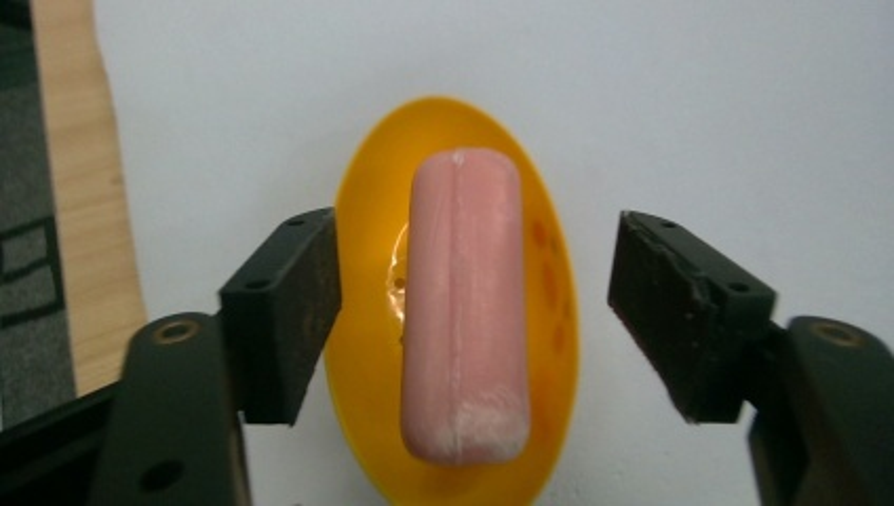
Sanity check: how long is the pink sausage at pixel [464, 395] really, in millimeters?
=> It's 74 millimeters long.
